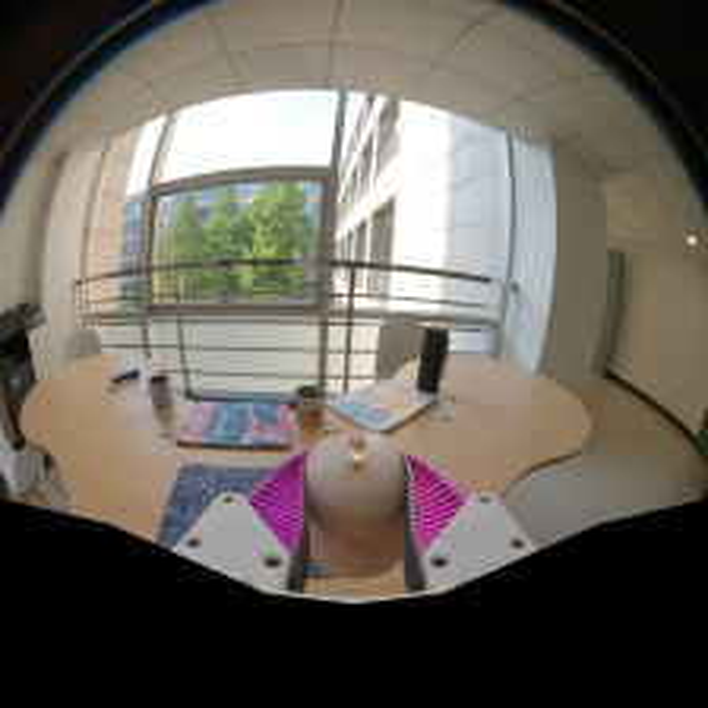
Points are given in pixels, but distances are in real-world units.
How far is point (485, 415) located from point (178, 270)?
217.7 cm

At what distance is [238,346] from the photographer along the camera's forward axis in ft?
6.579

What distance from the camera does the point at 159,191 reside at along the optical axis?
154.7cm

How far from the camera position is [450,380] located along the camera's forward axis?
1.010 metres

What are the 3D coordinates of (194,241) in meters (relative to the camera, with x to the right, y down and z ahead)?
(-1.243, -0.864, 1.757)

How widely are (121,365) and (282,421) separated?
877 millimetres

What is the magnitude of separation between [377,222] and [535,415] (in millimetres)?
1813

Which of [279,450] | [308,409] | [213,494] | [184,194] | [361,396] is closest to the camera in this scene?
[213,494]

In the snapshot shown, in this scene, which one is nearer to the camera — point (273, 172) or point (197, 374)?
point (273, 172)

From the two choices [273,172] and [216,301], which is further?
[216,301]

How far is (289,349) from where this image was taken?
6.677ft

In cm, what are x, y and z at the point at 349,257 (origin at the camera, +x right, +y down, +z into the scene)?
(-4.0, -73.2, 204.0)

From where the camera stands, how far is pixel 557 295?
1633 millimetres

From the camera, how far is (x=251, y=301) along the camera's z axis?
1964 millimetres

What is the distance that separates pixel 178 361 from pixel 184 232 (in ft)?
3.487

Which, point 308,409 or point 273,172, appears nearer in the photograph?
point 308,409

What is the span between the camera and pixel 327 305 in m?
2.024

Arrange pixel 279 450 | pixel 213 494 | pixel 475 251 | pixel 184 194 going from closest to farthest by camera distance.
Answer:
pixel 213 494 → pixel 279 450 → pixel 184 194 → pixel 475 251

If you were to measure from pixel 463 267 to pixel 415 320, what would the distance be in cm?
134.3

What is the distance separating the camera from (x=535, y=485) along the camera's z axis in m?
0.474

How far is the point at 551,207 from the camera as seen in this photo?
147.9 centimetres

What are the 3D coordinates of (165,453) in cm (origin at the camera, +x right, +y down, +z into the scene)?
(-42.6, 22.7, 48.4)

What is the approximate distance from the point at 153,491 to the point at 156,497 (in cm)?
1.9
